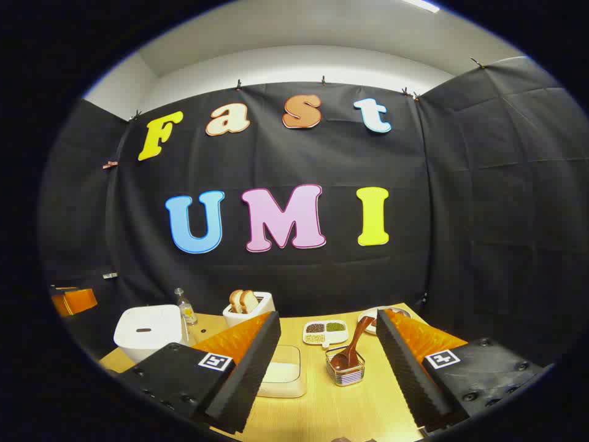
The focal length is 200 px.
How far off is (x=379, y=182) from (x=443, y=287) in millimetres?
714

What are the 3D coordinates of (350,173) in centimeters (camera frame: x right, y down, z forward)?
(25.1, -25.3, 86.0)

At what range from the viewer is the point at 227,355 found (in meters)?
0.076

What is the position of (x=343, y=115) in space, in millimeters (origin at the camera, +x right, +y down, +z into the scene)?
(229, -636, 869)

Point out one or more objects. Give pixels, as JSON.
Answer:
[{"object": "small plate", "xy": [370, 328]}, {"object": "glass bottle", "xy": [183, 307]}, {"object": "cooker", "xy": [145, 331]}, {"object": "clear chopstick holder", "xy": [347, 374]}]

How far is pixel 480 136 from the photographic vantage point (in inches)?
19.96

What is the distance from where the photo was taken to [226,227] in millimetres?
832

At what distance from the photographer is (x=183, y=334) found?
0.357m

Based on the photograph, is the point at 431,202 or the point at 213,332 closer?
the point at 213,332

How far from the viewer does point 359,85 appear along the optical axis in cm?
88.2

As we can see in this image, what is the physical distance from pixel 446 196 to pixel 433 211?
125 mm

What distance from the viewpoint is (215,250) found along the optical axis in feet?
2.710

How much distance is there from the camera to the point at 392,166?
2.851 feet

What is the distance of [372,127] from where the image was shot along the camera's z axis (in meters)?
0.872

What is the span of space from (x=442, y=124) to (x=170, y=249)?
1.597 metres

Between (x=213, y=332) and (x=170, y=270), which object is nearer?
(x=213, y=332)

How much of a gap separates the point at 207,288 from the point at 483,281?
127.3cm
